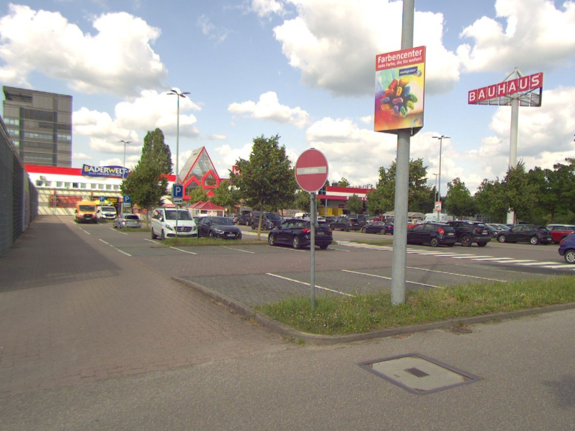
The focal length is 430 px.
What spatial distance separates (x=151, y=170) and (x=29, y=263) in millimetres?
27047

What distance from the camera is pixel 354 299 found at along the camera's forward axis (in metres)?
6.55

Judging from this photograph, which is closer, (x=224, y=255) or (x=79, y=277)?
(x=79, y=277)

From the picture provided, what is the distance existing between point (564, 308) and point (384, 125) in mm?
4425

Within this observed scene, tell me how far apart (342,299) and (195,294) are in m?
2.80

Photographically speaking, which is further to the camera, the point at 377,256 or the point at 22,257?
the point at 377,256

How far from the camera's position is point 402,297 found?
6.89 m

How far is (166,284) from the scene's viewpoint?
8.94 metres

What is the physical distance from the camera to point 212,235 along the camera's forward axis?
79.6 ft

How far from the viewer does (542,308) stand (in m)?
7.28

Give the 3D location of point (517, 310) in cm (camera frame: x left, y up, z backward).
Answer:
(-379, -151, -695)

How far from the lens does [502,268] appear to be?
522 inches

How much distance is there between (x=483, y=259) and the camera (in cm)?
1622

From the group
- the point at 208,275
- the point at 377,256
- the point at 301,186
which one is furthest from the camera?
the point at 377,256

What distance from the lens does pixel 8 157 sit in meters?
19.4

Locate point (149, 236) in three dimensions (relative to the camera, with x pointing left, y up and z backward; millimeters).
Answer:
(8018, -1205, -25225)

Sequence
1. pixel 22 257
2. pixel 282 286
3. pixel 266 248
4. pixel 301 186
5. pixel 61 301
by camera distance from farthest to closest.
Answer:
1. pixel 266 248
2. pixel 22 257
3. pixel 282 286
4. pixel 61 301
5. pixel 301 186

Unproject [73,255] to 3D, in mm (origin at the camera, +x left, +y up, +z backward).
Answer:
(7125, -1295, -14481)

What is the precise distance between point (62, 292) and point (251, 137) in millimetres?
17795

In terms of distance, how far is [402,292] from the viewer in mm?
7304

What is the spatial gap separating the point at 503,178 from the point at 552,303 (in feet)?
109

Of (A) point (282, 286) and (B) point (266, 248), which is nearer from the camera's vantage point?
(A) point (282, 286)

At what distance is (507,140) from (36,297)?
217 feet
